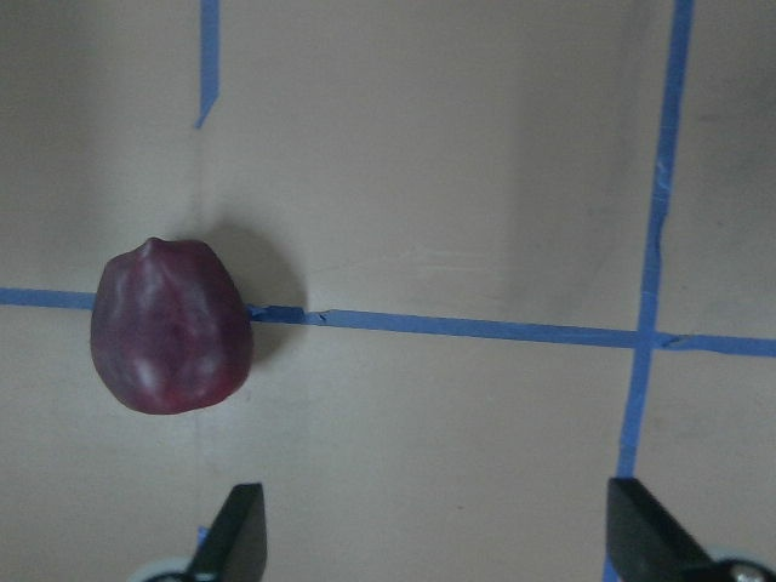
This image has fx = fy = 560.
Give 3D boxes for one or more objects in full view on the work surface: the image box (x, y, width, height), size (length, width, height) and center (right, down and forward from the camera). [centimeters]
- dark red plastic fruit: [91, 238, 162, 177], [8.1, 6.7, 6.4], [-10.5, 1.5, 28.8] cm

